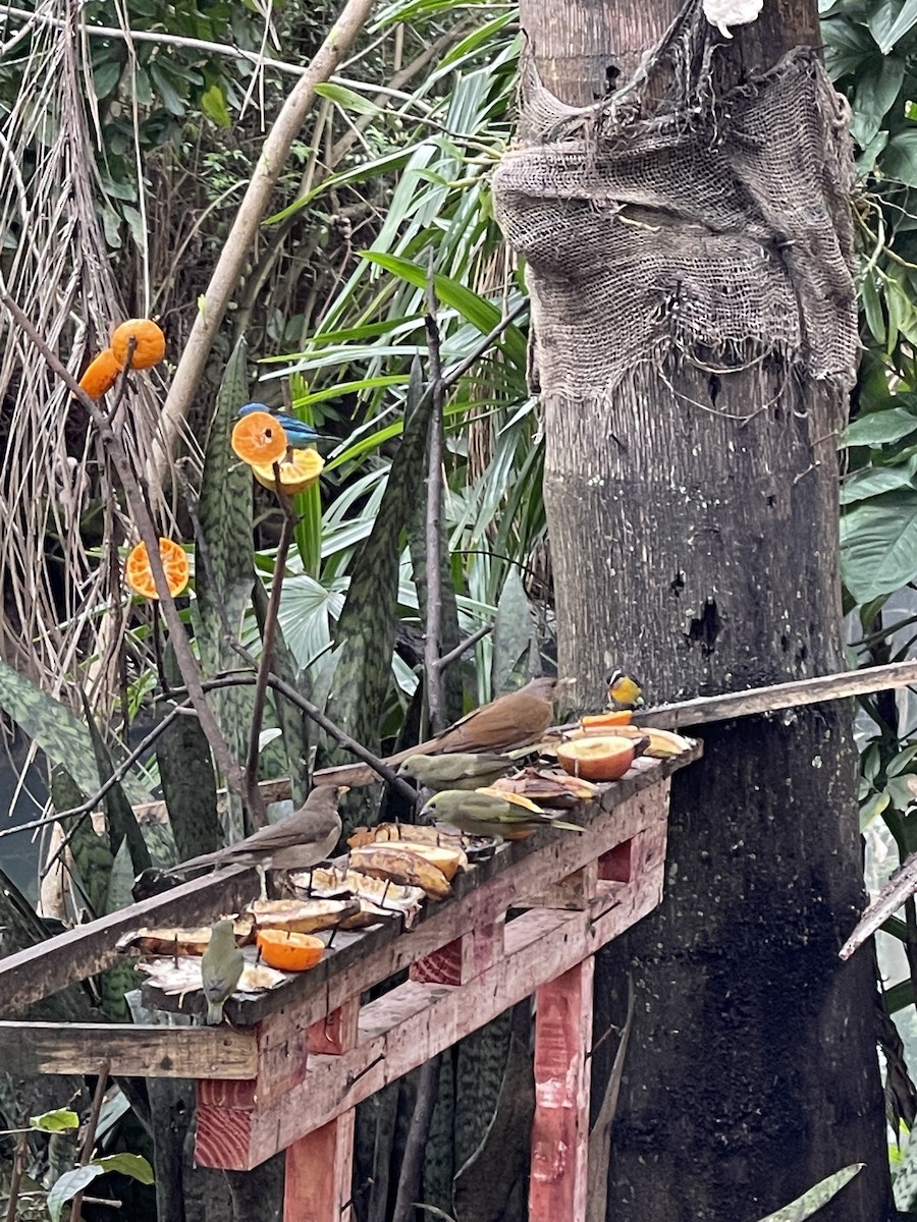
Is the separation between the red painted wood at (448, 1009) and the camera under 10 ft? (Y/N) Y
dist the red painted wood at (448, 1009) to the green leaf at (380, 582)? 2.6 ft
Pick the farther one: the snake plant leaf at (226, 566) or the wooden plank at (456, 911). the snake plant leaf
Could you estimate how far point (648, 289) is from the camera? 10.7 ft
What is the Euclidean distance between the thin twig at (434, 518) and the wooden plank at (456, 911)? 3.1 ft
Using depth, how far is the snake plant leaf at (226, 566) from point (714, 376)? 2.4 ft
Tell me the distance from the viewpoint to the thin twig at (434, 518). 11.1 ft
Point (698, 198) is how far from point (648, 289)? 0.5 ft
